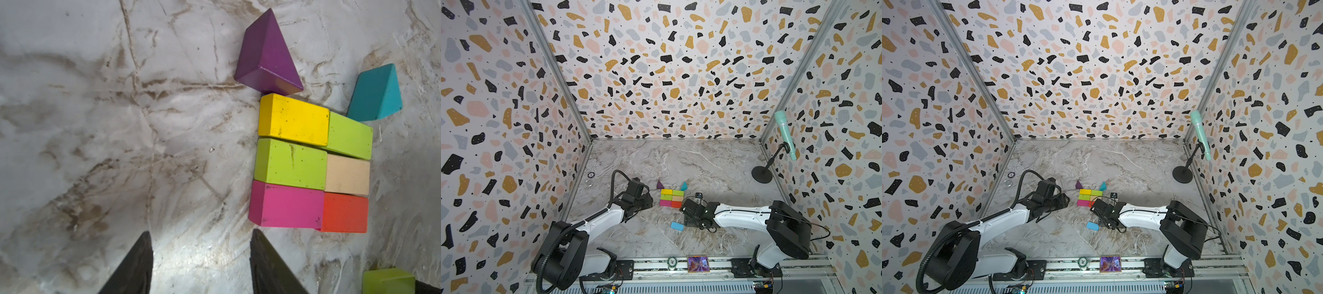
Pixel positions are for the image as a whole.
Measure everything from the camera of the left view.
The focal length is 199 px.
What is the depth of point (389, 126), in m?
0.226
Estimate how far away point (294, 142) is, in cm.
16.7
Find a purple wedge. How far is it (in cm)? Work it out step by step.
Pixel: (266, 54)
Edges: (236, 69), (287, 49)
Size in pixels = √((287 - 236)² + (69 - 49)²) = 55 px
True size ≈ 3.7 cm
Depth = focal length · true size / size in pixels = 199 · 3.7 / 55 = 13.4 cm
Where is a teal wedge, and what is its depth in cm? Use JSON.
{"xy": [377, 94], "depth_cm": 18.1}
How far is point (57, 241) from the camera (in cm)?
10.7
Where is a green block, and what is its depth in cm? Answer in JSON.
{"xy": [310, 164], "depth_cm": 15.7}
